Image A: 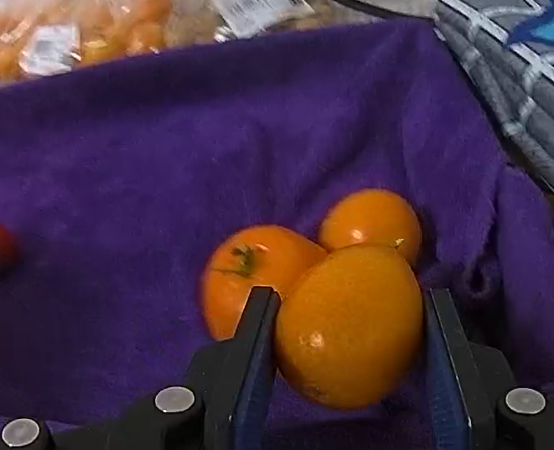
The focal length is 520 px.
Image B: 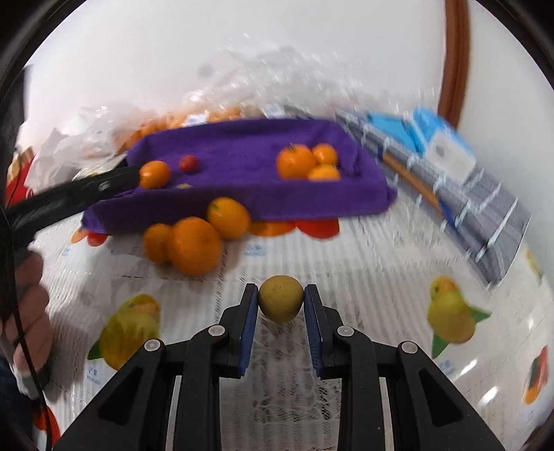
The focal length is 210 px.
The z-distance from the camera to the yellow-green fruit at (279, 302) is 10.8 cm.
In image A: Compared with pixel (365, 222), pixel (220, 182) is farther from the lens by 6.9 cm.
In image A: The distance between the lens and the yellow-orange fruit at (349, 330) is 10.0 cm.
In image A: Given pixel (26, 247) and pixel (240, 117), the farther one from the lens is pixel (240, 117).
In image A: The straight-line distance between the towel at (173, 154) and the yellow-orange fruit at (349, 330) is 17.2 cm.
